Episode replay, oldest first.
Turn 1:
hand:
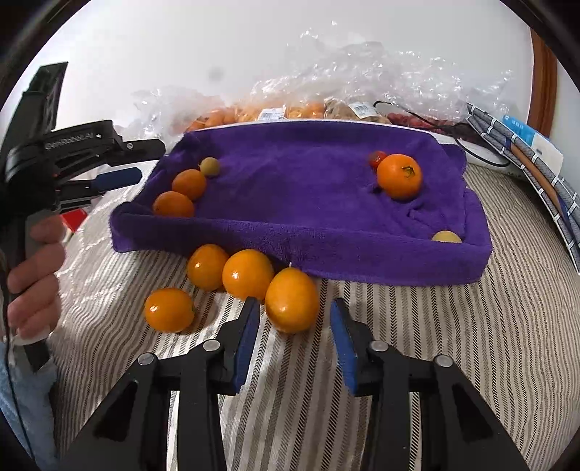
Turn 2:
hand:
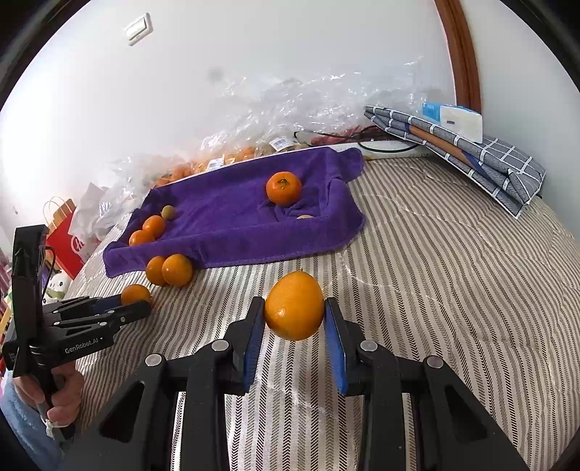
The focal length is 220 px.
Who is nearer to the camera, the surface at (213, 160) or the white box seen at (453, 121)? The white box seen at (453, 121)
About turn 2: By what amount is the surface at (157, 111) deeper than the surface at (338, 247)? 249 mm
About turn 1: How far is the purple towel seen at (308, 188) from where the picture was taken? 216 mm
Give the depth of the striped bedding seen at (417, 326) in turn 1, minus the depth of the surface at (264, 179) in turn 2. -234 mm
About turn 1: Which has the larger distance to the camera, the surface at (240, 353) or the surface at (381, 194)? The surface at (381, 194)
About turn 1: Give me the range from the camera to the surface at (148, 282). 167 mm
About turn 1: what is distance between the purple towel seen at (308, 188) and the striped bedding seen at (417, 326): 158 mm
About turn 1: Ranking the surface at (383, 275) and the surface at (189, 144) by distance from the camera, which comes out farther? The surface at (189, 144)
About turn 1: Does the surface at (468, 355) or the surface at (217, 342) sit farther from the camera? The surface at (468, 355)
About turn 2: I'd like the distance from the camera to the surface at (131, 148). 511 mm
